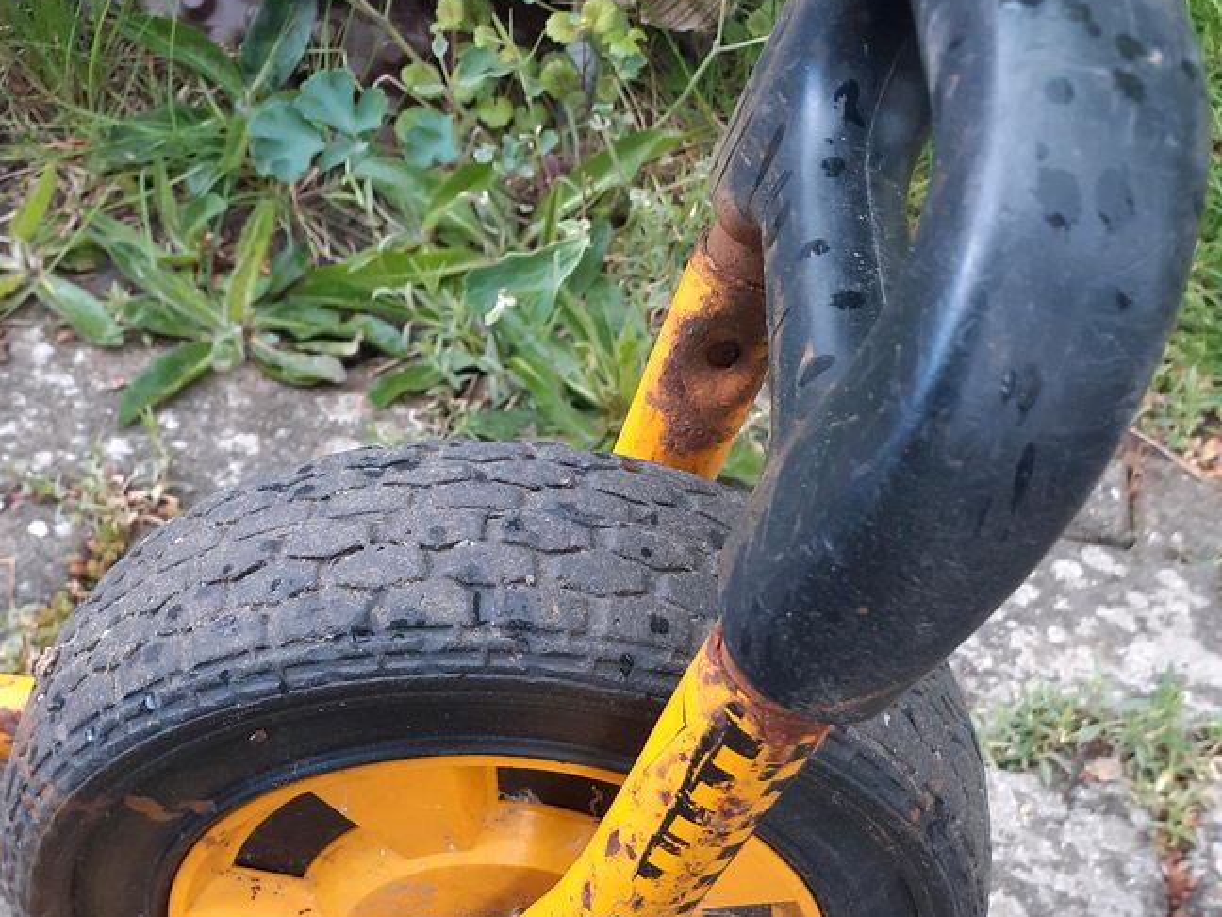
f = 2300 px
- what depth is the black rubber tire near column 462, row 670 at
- 0.511 m.
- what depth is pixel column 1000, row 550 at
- 0.402 m.
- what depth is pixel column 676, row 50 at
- 0.919 m.
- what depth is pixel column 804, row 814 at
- 0.531 m.
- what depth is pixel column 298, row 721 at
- 0.528 m.
